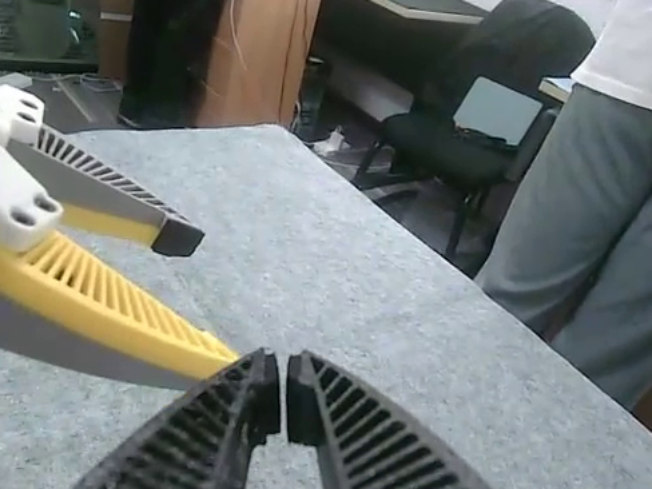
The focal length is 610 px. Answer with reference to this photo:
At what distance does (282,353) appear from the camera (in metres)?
0.47

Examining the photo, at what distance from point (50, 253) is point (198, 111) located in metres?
2.26

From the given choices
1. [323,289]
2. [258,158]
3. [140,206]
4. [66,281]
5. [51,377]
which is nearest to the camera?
[66,281]

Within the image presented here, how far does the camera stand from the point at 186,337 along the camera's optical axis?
0.499 feet

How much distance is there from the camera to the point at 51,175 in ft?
0.63

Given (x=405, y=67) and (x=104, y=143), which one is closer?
(x=104, y=143)

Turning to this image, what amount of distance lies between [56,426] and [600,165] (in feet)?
2.62

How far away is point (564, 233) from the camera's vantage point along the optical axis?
3.110 ft

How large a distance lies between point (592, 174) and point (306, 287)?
0.56m

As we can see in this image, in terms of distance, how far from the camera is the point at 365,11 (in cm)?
251.9

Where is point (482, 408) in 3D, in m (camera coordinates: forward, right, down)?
(0.483, 0.125, 0.131)

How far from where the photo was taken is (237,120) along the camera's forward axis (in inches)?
86.87

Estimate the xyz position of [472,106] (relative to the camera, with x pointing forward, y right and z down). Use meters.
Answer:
(1.960, 0.468, -0.442)

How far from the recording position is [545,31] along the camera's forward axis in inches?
73.96

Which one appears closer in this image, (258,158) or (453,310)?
(453,310)

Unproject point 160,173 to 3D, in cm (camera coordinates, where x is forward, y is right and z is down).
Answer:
(63.9, -17.3, -7.5)

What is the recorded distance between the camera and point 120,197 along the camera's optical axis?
20.3 cm

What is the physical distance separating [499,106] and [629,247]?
1.07 metres

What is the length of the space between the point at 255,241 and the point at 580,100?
23.21 inches

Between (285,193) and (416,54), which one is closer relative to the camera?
(285,193)

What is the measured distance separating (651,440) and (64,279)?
519 millimetres

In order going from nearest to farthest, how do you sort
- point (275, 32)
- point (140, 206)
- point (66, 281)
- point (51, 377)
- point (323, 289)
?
point (66, 281) → point (140, 206) → point (51, 377) → point (323, 289) → point (275, 32)

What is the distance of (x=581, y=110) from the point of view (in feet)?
2.96
